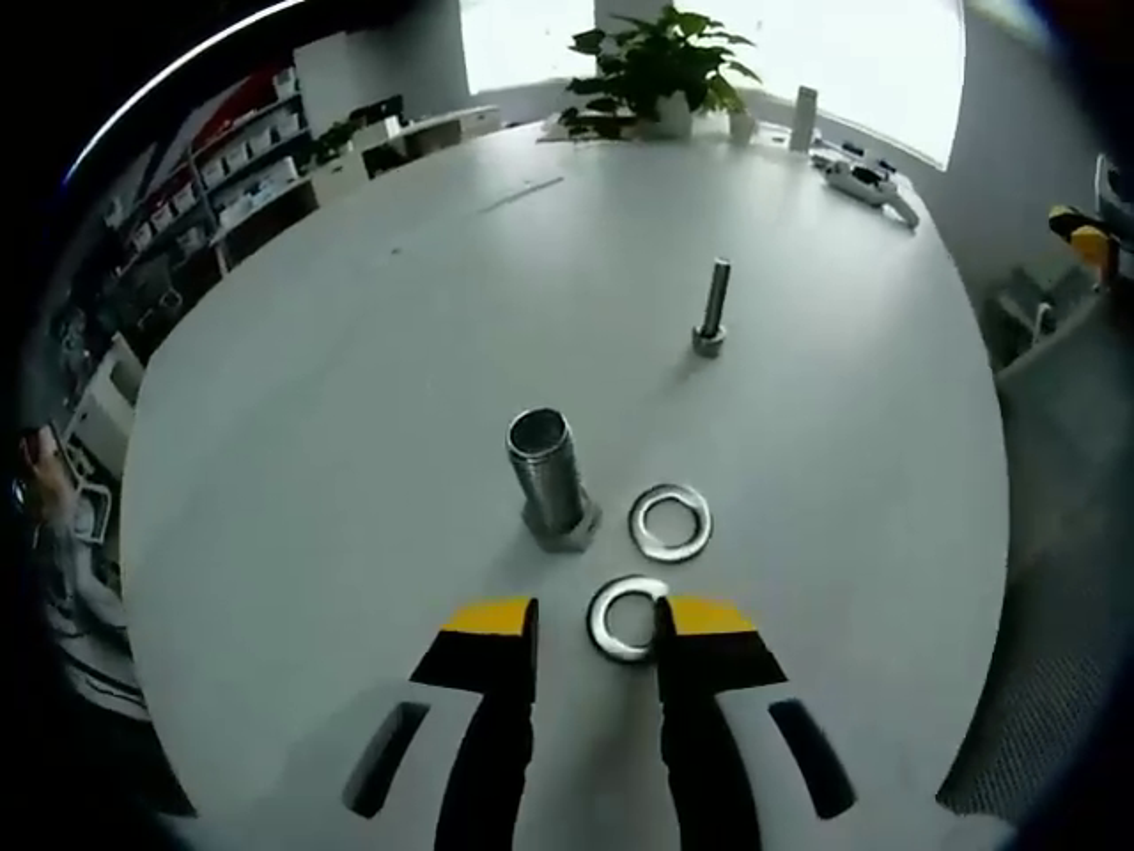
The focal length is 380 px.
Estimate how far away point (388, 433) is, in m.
0.189
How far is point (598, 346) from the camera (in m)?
0.220
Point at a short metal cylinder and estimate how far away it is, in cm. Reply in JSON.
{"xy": [541, 451], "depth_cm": 10.7}
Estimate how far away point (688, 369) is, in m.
0.207
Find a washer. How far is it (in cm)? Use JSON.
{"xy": [651, 548], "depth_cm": 14.8}
